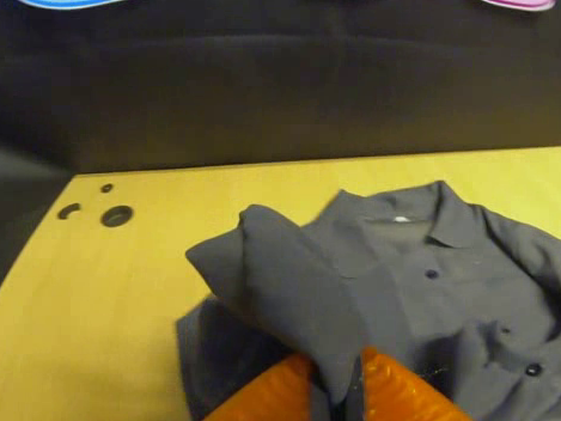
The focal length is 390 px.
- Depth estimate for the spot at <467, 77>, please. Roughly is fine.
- 49 cm
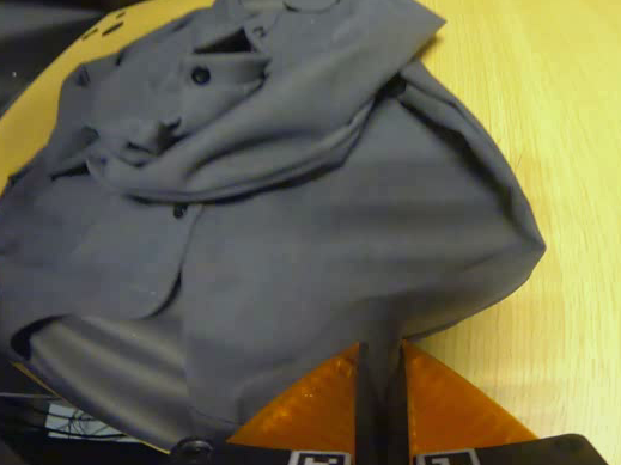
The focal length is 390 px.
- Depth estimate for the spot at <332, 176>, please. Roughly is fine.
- 25 cm
